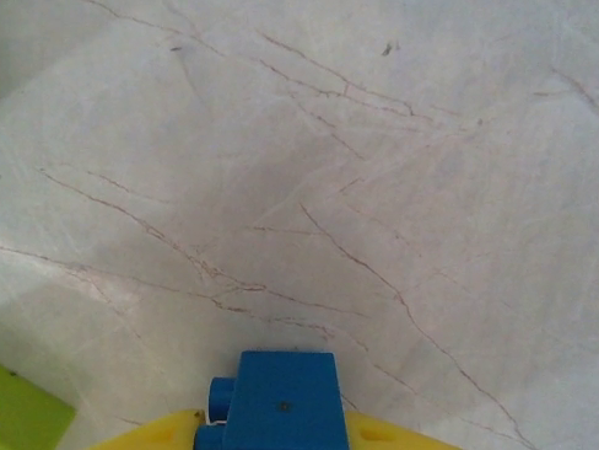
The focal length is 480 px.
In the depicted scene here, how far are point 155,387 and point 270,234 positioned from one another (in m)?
0.043

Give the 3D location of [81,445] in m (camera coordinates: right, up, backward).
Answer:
(-0.049, -0.050, -0.103)

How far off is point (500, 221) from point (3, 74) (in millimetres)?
99

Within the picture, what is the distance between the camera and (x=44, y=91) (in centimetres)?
8.7

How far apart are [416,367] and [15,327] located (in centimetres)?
8.6

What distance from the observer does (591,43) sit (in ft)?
0.306

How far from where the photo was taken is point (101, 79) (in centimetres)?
8.7

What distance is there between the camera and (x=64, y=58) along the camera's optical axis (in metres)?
0.086

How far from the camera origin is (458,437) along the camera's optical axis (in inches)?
4.32

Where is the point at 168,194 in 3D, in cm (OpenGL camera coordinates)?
(-2.5, 0.6, -9.3)

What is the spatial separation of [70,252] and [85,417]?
0.038 meters

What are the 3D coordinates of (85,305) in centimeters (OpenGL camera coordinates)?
(-4.4, -1.7, -9.6)

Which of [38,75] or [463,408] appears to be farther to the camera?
[463,408]

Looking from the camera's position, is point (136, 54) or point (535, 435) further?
point (535, 435)

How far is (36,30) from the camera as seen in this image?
8.4 centimetres

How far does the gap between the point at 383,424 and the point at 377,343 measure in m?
0.024

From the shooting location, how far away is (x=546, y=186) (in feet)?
0.323

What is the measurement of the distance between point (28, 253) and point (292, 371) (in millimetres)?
58

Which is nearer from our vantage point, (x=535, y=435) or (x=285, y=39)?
(x=285, y=39)

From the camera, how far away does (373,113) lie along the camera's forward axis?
0.304 ft

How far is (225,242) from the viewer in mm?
96
